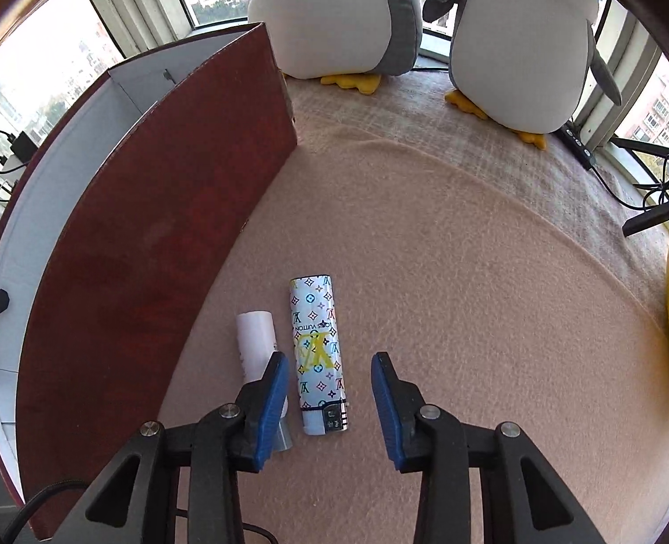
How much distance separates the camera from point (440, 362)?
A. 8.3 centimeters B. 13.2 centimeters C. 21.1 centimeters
B
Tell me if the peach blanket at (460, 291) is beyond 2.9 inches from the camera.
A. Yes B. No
A
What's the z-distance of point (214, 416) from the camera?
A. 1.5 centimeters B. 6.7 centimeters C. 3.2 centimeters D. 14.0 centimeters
B
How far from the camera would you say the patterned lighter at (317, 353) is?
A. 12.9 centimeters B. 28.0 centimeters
A
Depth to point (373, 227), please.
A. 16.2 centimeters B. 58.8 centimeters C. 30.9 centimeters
A
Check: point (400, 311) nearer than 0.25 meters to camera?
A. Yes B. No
A
